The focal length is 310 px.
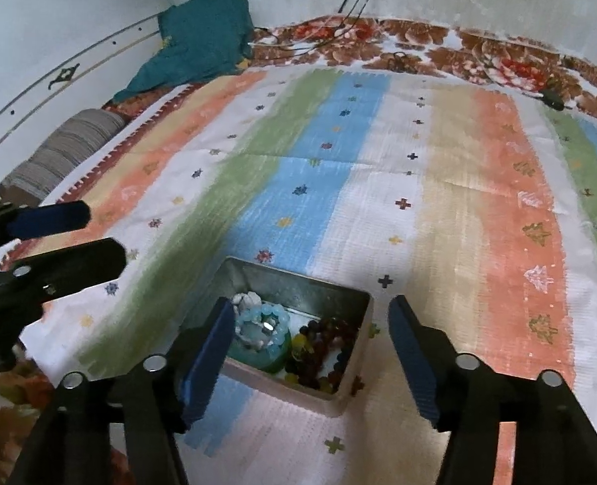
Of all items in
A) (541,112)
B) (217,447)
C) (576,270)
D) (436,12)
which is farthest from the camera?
(436,12)

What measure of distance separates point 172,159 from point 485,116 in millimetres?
624

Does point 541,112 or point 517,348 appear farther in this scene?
point 541,112

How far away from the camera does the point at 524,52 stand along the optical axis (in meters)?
0.595

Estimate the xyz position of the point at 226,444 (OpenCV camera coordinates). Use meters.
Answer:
(-0.062, 0.168, 0.209)

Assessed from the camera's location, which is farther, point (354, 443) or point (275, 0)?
point (275, 0)

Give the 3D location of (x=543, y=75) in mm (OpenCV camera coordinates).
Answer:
(674, -457, 539)

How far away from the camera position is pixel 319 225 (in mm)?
374

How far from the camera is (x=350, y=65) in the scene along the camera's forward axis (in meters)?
0.715

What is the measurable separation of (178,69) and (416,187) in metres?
0.838

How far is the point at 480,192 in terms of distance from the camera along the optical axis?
0.362 m

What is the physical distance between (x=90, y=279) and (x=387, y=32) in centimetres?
102.9

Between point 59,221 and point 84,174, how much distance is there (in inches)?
23.10

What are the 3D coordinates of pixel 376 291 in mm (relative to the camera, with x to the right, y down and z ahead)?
(80, 51, 305)

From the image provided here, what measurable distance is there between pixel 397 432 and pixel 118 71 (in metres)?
1.315

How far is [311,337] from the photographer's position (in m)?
0.280

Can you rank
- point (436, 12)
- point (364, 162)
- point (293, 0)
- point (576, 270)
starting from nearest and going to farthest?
point (576, 270) → point (364, 162) → point (436, 12) → point (293, 0)

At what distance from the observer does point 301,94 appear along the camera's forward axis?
0.624 metres

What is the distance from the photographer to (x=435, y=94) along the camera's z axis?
562mm

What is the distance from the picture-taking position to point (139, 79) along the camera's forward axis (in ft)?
2.666

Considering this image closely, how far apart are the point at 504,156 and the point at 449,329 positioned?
330 mm

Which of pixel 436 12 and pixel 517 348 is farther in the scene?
pixel 436 12

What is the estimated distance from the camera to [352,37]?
2.688ft
